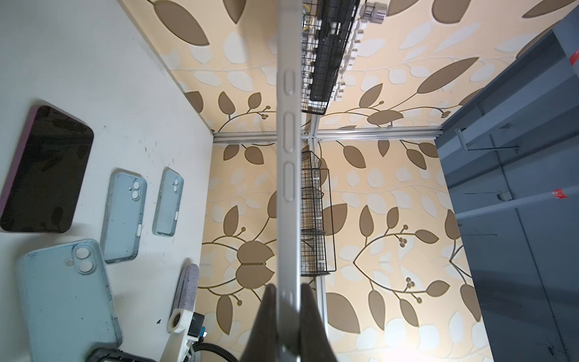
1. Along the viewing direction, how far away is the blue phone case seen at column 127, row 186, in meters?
0.384 m.
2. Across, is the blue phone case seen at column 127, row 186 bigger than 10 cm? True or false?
False.
